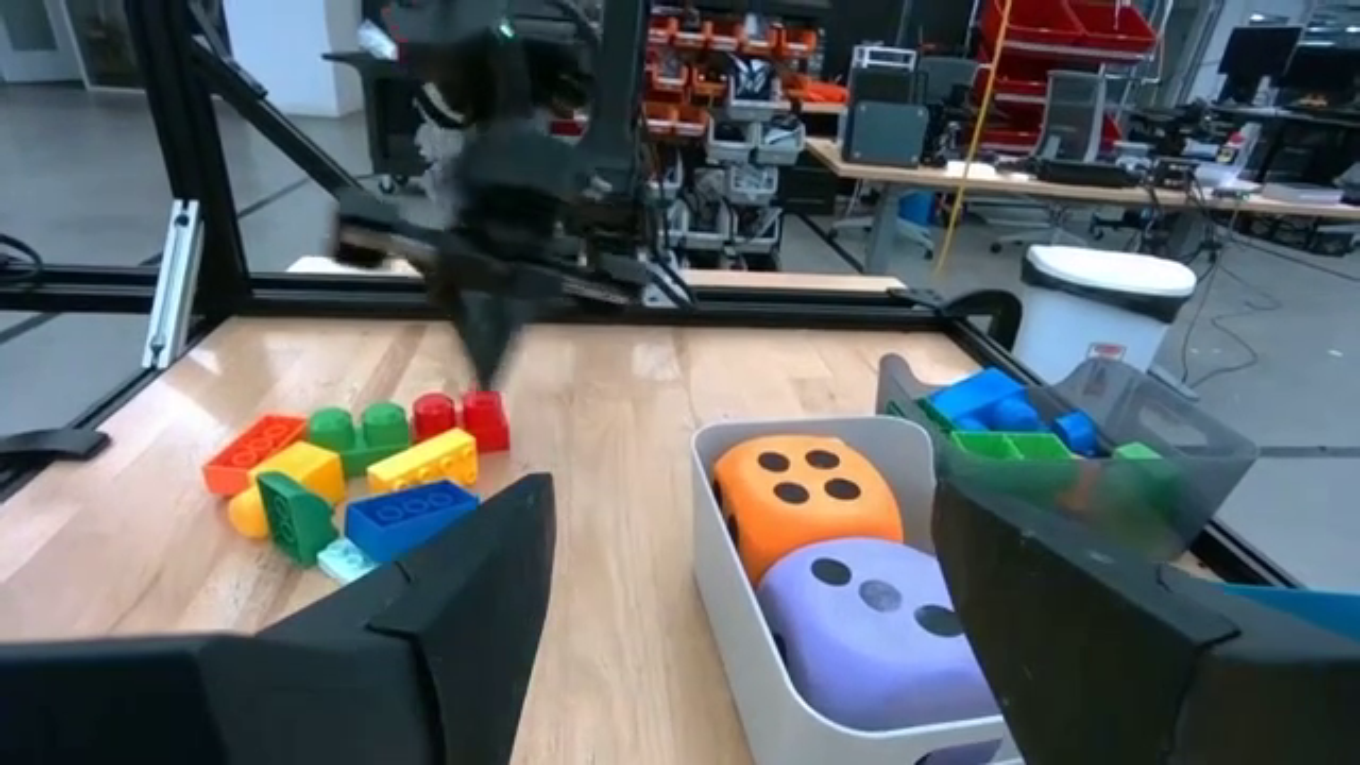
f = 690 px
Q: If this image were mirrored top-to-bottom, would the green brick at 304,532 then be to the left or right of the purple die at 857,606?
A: left
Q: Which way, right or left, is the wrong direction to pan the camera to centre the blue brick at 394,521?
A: right
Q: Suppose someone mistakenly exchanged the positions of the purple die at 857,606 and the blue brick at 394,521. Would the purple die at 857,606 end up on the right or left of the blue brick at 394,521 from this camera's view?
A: left
